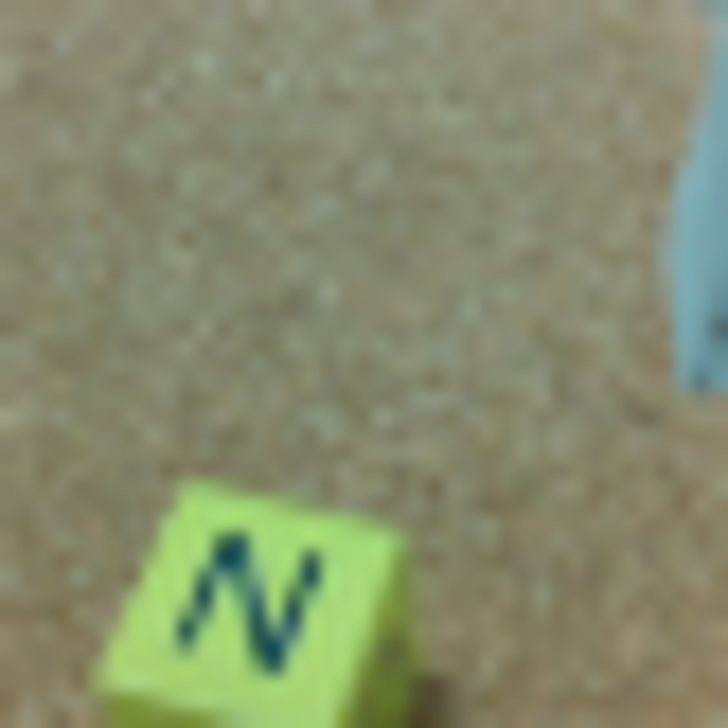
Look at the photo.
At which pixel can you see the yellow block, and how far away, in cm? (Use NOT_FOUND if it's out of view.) (257,665), 25.2 centimeters
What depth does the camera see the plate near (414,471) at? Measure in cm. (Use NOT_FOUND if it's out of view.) NOT_FOUND
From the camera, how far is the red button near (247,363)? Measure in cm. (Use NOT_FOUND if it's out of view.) NOT_FOUND
